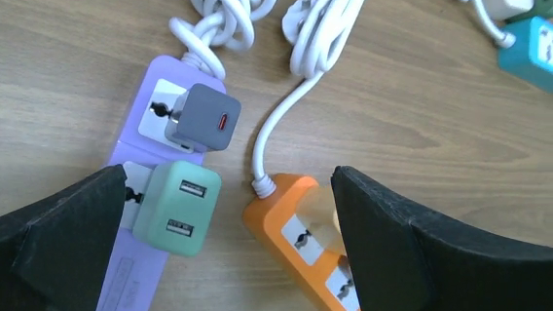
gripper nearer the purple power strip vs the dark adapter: dark adapter
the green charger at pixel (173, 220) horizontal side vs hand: left
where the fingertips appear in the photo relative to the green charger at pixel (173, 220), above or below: above
